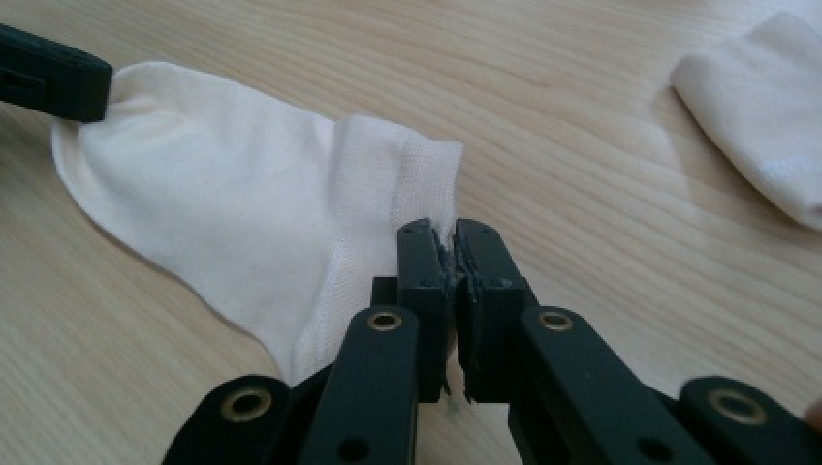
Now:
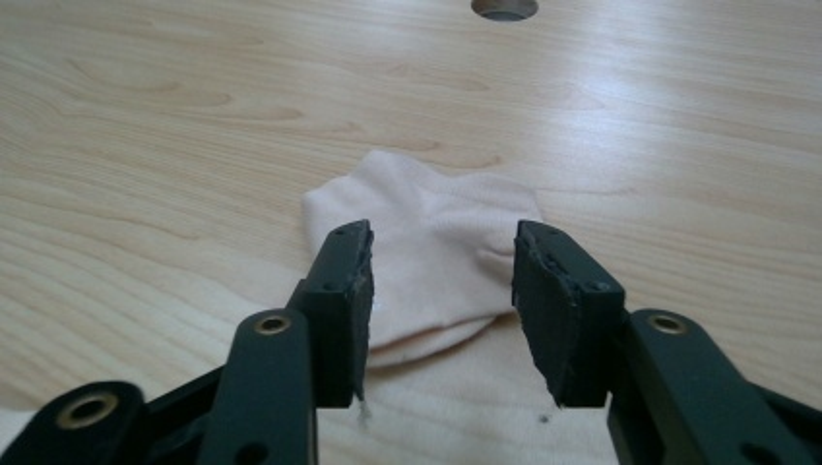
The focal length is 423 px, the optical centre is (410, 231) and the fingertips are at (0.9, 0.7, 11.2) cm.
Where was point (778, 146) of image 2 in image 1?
out of view
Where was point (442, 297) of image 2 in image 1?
out of view
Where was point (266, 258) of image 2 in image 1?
[635, 116]
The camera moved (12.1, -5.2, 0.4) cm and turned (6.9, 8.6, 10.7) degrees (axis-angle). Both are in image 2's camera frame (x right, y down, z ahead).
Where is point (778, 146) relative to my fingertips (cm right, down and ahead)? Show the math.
In image 1: out of view, so can't triangulate
Depth by eye ≈ 21.7 cm
Right of the camera ≈ 19.1 cm
Down from the camera ≈ -4.5 cm
From the fingertips = (right, down, depth) - fingertips = (19.1, -4.5, 21.7) - (0.9, 0.7, 11.2) = (18.2, -5.2, 10.5) cm
Would closing now pinch that exact spot? no
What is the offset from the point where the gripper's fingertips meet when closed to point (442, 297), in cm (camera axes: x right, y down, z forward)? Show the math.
In image 1: out of view, so can't triangulate
Depth by eye ≈ 15.9 cm
Right of the camera = (x - centre x) * depth / focal length = (442 - 410) * 15.9 / 423 = 1.2 cm
Down from the camera = (y - centre y) * depth / focal length = (297 - 231) * 15.9 / 423 = 2.5 cm
From the fingertips = (right, down, depth) - fingertips = (1.2, 2.5, 15.9) - (0.9, 0.7, 11.2) = (0.3, 1.8, 4.7) cm
Would closing now pinch that exact spot? no
